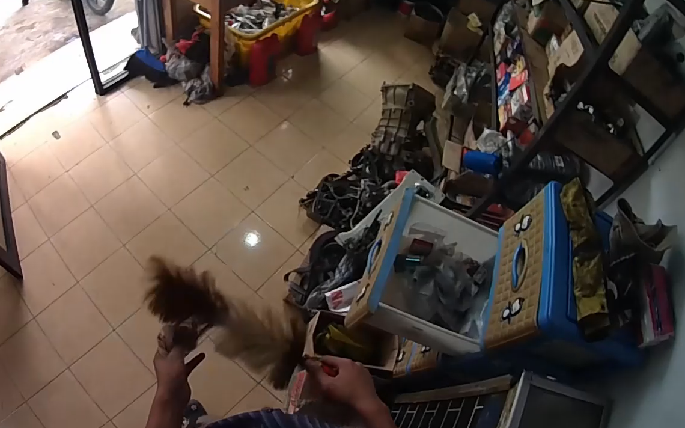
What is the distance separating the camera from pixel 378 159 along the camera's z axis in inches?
85.66

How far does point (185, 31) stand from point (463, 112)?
6.920ft

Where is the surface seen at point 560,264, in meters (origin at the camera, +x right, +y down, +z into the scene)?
(0.496, 0.129, 0.726)

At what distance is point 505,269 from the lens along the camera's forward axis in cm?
92.9

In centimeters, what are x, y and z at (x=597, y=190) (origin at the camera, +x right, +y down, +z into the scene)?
(96.7, -4.0, 114.2)

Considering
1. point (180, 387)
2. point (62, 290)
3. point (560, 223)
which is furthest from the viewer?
point (62, 290)

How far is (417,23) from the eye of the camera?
330.8 cm

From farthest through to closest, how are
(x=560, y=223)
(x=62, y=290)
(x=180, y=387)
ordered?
1. (x=62, y=290)
2. (x=560, y=223)
3. (x=180, y=387)

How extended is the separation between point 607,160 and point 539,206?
1.432 ft

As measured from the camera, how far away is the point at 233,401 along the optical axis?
1398 millimetres

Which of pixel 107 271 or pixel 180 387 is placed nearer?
pixel 180 387

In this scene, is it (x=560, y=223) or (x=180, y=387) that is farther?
(x=560, y=223)

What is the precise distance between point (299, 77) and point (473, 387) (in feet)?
8.047

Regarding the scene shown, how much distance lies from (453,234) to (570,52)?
2.857 ft

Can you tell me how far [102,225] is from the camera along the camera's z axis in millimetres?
1648

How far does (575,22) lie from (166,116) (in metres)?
2.315

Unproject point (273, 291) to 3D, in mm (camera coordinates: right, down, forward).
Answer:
(-308, 361, 1671)

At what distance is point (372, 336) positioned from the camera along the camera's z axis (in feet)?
4.937

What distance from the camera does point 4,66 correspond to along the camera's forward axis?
7.363 feet

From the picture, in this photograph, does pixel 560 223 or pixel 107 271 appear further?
pixel 107 271

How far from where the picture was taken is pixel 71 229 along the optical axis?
158.0cm

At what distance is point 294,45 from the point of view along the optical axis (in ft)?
8.474

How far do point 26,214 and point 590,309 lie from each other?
8.128ft
